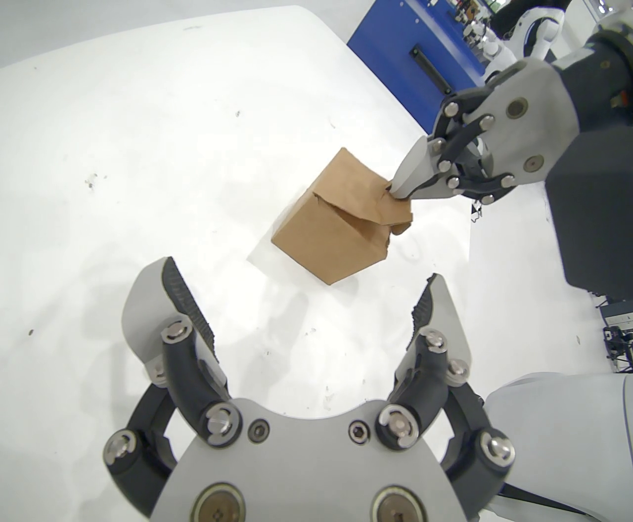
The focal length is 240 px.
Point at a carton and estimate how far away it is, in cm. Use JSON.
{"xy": [336, 232], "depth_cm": 19.5}
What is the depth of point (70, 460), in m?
0.12
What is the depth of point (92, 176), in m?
0.18
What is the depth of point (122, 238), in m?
0.17
